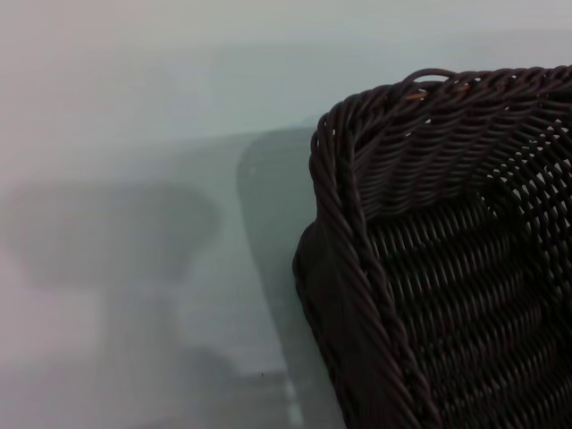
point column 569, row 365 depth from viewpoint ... 34.1 cm.
